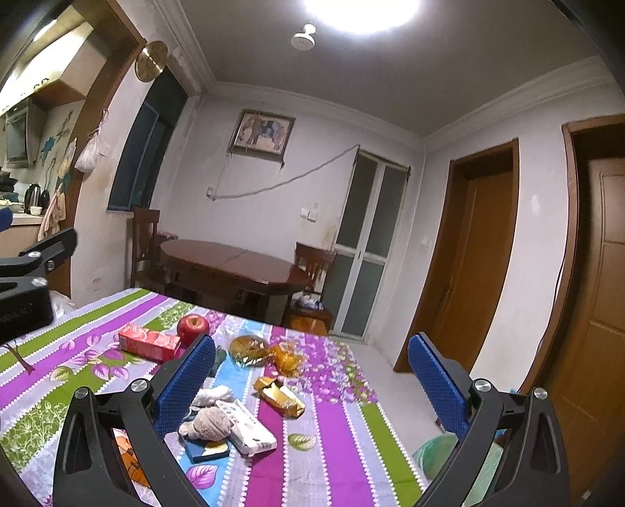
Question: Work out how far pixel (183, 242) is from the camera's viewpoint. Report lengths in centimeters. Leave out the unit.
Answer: 176

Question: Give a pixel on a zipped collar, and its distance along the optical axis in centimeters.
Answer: zipped collar not found

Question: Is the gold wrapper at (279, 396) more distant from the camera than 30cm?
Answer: yes

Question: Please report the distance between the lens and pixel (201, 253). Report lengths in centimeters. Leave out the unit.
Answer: 155

